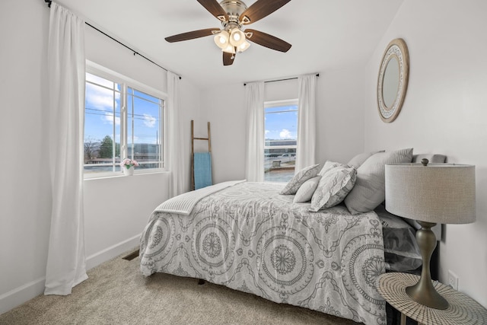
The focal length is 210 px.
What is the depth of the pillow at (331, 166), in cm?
231.8
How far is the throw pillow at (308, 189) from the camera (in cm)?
179.9
